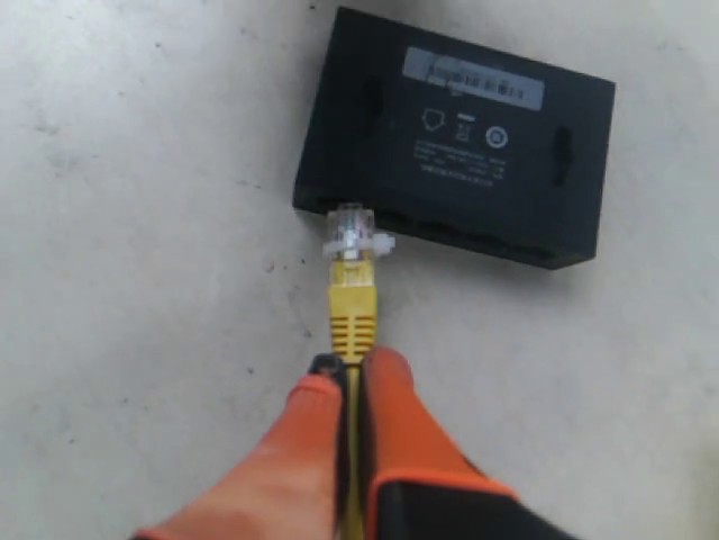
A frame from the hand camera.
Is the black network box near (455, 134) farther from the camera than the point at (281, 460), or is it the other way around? black network box near (455, 134)
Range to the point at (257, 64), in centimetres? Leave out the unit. 16.8
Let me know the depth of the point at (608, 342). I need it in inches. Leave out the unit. 6.6
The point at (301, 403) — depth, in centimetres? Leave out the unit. 9.2
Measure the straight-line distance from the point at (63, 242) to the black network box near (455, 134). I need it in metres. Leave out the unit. 0.109
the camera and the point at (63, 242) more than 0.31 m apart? no
